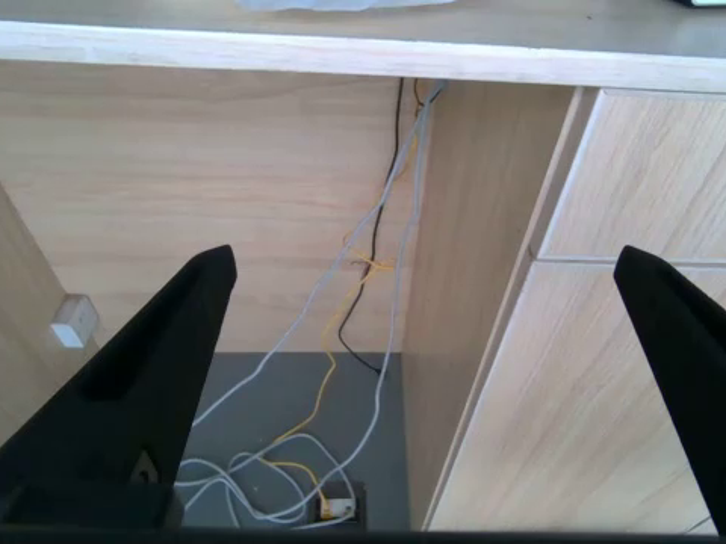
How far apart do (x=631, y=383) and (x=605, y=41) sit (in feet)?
1.09

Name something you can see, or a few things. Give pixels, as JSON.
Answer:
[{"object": "counter edge facing loose cables", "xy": [363, 53]}]

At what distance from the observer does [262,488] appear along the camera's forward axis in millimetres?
1017

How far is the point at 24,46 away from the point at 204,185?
2.015 ft

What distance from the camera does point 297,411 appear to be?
111.0 centimetres

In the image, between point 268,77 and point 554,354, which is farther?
point 268,77

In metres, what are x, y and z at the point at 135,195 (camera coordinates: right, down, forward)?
(-0.401, -0.133, 0.907)

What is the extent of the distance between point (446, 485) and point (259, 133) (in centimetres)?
59.6

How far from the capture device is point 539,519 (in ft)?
2.36

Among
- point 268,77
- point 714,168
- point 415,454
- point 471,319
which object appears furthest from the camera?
point 415,454

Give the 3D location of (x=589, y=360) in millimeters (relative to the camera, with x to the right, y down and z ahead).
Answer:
(205, 81, 440)

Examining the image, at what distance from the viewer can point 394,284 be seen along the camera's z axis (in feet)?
3.41

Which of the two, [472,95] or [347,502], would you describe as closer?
[472,95]

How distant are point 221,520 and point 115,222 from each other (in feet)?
2.02

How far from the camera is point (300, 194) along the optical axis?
89.3 centimetres

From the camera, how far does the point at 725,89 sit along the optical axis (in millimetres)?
275

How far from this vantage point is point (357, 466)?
1.04 m

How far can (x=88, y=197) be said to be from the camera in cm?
90.9
